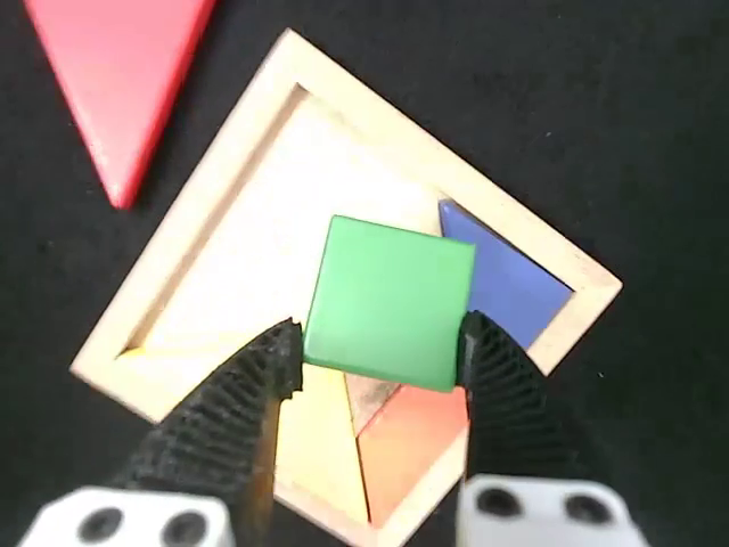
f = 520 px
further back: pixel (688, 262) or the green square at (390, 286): pixel (688, 262)
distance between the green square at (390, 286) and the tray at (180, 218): 69mm
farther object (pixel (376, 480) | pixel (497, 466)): pixel (376, 480)
